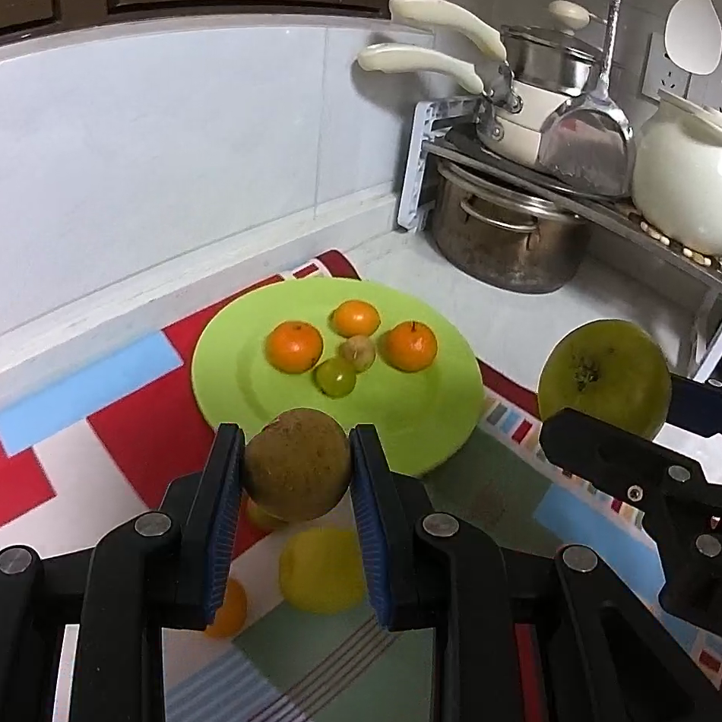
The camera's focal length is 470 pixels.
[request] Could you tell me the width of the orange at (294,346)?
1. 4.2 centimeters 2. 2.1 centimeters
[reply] 1
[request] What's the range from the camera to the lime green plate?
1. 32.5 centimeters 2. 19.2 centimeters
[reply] 1
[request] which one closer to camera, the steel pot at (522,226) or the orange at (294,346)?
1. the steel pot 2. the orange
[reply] 2
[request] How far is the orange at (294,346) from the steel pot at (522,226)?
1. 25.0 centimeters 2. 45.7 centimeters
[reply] 1
